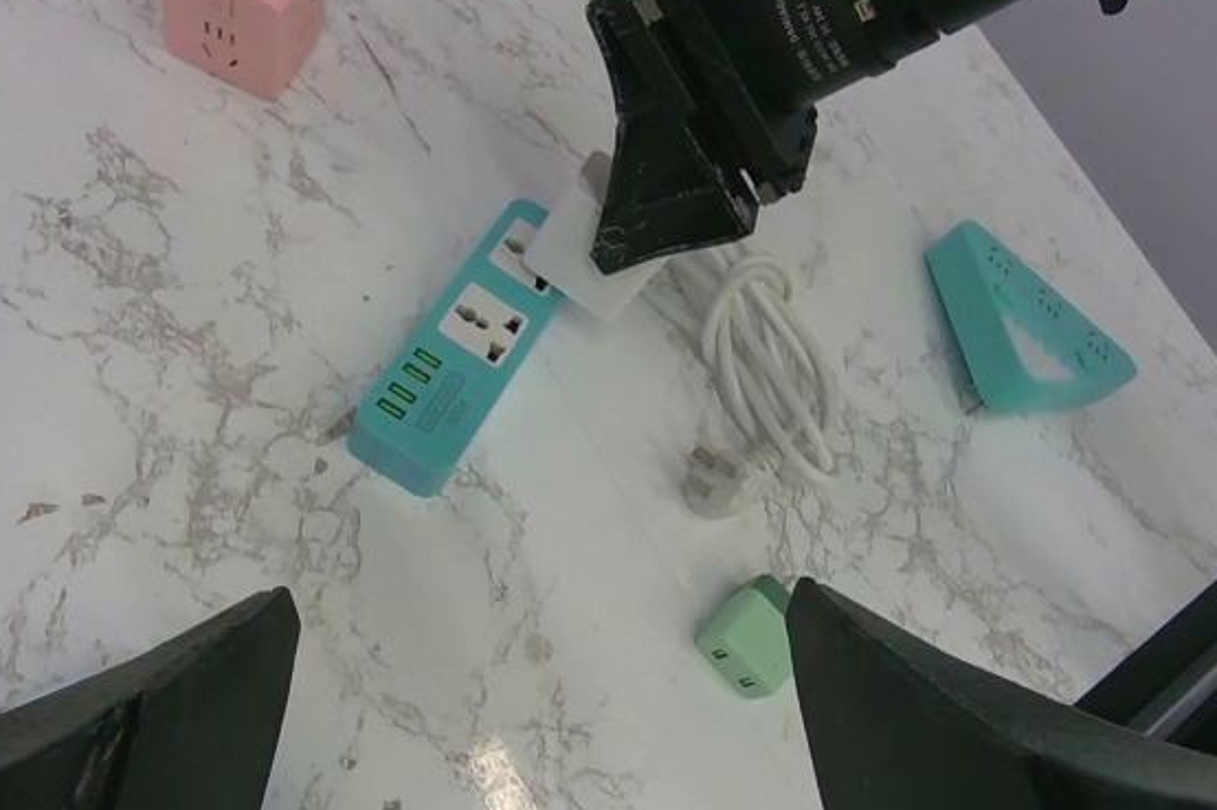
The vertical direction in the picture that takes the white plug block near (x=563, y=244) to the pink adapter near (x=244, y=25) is up.
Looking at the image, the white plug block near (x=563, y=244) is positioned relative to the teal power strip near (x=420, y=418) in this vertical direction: up.
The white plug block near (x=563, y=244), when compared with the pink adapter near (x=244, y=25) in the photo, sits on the right.
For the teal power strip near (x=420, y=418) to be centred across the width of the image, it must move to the right.
